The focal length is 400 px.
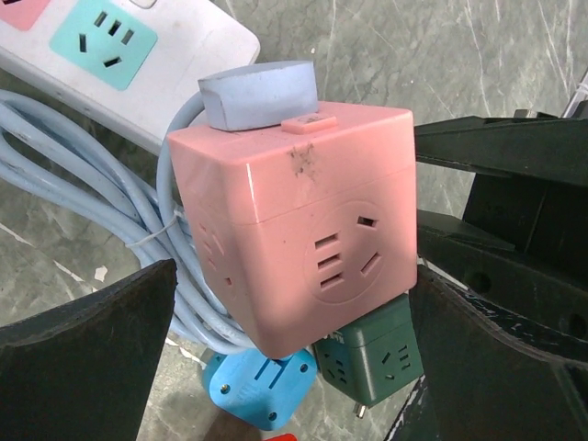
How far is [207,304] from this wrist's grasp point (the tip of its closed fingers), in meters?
0.076

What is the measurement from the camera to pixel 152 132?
0.640 ft

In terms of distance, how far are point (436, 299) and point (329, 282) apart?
0.105ft

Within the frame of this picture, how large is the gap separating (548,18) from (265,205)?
48.7 cm

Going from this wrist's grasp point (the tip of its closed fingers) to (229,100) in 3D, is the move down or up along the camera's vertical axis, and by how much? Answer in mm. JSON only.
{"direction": "up", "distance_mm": 51}

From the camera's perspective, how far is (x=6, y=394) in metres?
0.067

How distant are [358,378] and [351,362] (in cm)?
1.1

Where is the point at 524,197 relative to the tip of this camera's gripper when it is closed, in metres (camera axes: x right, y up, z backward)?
(0.095, 0.028, -0.008)

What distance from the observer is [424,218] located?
174 millimetres

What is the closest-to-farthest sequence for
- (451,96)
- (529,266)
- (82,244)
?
1. (529,266)
2. (82,244)
3. (451,96)

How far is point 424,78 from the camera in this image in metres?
0.335

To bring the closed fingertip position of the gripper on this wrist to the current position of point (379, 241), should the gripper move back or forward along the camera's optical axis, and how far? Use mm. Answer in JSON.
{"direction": "back", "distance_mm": 32}

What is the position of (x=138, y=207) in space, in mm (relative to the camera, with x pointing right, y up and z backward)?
(-75, 6, -194)

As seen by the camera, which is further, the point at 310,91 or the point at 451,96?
the point at 451,96

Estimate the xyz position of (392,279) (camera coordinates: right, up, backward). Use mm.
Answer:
(32, -19, -125)

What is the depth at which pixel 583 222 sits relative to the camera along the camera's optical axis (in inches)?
5.15

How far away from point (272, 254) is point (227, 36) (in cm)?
15.1

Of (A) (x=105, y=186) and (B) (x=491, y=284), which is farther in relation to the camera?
(A) (x=105, y=186)

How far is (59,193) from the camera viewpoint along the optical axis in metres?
0.188

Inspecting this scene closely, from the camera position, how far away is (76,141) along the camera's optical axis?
194mm

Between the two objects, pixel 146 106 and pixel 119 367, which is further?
pixel 146 106

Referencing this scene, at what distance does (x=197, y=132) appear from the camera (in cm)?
12.0

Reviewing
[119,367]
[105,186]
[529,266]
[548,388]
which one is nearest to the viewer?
[548,388]

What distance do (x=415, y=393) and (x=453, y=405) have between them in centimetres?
26.4

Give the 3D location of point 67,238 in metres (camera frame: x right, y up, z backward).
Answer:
(-0.121, -0.010, -0.214)

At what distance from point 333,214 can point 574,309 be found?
0.080 meters

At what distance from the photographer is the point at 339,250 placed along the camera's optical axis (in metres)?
0.110
